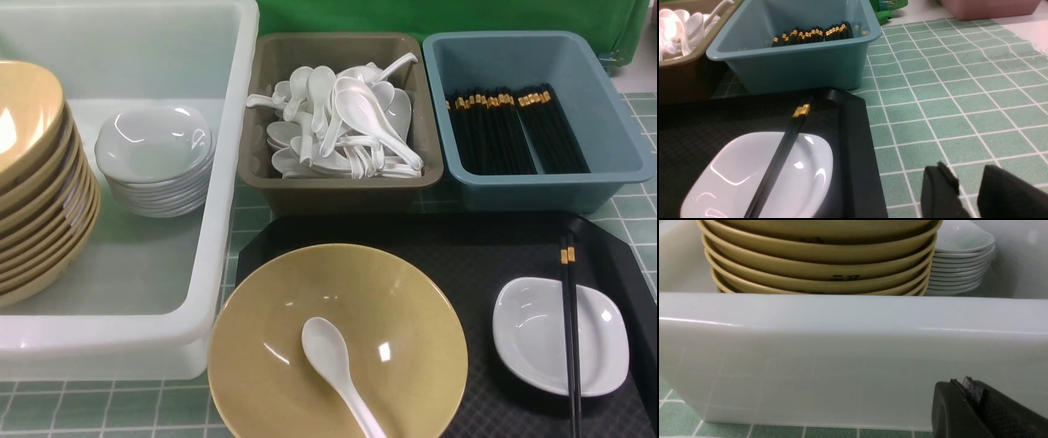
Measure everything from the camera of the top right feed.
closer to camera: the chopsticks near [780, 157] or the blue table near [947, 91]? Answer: chopsticks
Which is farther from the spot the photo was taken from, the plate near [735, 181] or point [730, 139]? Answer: point [730, 139]
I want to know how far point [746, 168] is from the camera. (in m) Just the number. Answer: 0.284
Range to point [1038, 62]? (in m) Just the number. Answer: 0.435
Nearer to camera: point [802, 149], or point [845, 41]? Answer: point [802, 149]
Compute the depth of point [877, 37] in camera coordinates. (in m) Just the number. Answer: 0.346
